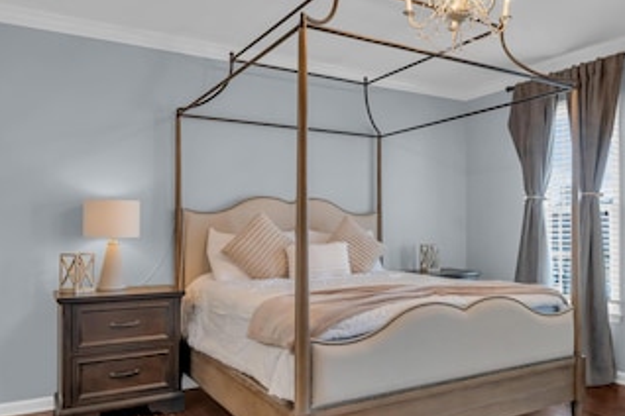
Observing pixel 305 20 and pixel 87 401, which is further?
pixel 87 401

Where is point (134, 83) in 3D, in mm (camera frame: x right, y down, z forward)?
(-1221, -894, 4679)

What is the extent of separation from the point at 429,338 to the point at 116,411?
2372 millimetres

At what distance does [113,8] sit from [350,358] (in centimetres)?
288

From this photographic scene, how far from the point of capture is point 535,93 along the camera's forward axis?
16.3ft

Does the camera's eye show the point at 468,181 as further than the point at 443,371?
Yes

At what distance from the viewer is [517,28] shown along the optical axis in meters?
4.17

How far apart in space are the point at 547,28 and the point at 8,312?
415 cm

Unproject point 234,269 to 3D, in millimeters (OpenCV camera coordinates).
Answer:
(-522, 459, 4521)

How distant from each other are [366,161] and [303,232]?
295cm

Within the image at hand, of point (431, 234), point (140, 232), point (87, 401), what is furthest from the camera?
point (431, 234)

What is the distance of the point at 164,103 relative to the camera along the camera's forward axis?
4.75 meters

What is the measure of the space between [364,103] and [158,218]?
2081 millimetres

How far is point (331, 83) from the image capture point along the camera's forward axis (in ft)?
17.6

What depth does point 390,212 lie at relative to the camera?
18.2ft

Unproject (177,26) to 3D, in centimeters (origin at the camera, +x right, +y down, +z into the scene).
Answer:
(-89, -127, 450)

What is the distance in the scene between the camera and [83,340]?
12.9ft

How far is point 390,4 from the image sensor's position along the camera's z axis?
12.7 ft

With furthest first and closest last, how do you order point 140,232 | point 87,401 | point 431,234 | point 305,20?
point 431,234 > point 140,232 > point 87,401 > point 305,20

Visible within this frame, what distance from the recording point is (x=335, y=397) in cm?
263

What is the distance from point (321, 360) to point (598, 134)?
9.79 ft

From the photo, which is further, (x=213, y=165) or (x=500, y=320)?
(x=213, y=165)

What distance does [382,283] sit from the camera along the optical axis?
383cm
